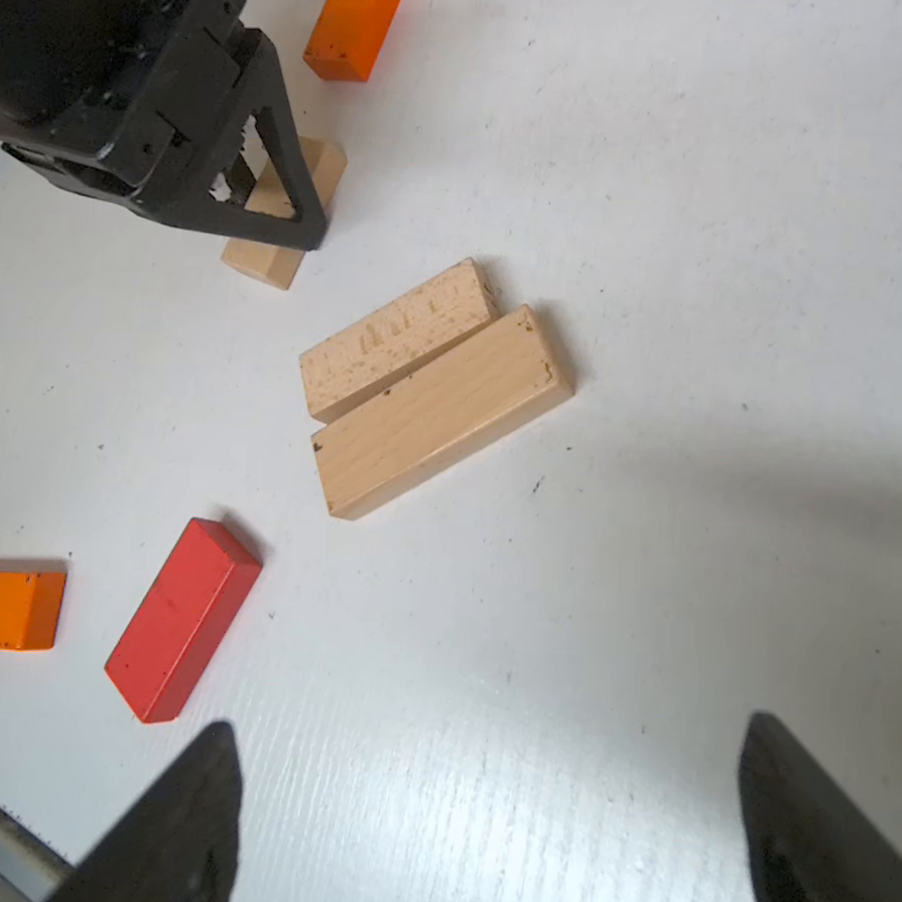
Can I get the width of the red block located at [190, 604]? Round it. Edge to edge, the red block located at [190, 604] spans 3 cm.
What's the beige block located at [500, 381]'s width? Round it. The real-world width of the beige block located at [500, 381] is close to 3 cm.
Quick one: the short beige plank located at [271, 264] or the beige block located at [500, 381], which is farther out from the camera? Ranking the beige block located at [500, 381] and the short beige plank located at [271, 264] by depth, the farther comes out as the short beige plank.
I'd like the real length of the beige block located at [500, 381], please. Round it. At full length, the beige block located at [500, 381] measures close to 9 cm.
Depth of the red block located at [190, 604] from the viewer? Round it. In this image, the depth of the red block located at [190, 604] is roughly 24 cm.
